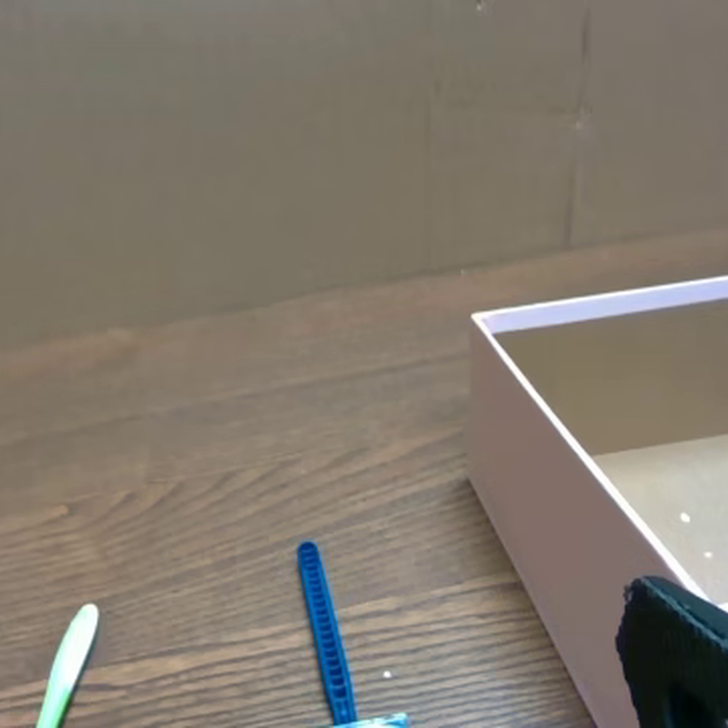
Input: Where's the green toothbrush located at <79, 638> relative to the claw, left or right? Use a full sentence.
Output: Measured against the claw, the green toothbrush located at <79, 638> lies left.
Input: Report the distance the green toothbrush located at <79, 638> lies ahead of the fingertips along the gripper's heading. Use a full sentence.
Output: The remaining forward travel before the fingers are even with the green toothbrush located at <79, 638> is 14.3 cm.
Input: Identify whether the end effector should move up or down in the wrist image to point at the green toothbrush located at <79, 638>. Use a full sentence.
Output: The gripper, to aim squarely at the green toothbrush located at <79, 638>, must move in the image down.
